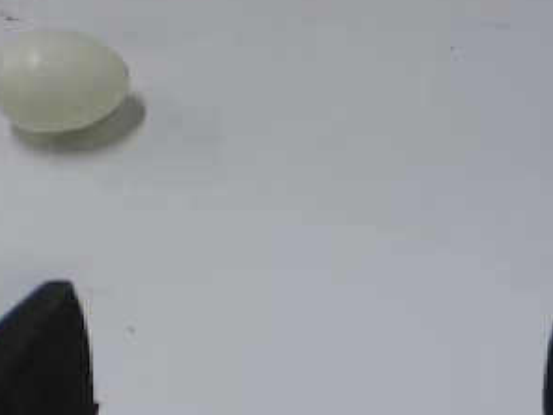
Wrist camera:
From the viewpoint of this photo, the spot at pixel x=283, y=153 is 444mm away.
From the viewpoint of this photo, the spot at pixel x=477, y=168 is 436mm away.
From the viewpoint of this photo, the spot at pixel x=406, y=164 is 438mm away.
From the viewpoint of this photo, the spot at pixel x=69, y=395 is 111mm away.
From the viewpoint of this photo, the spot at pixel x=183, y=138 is 450mm away.
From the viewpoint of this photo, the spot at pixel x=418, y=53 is 485mm away.
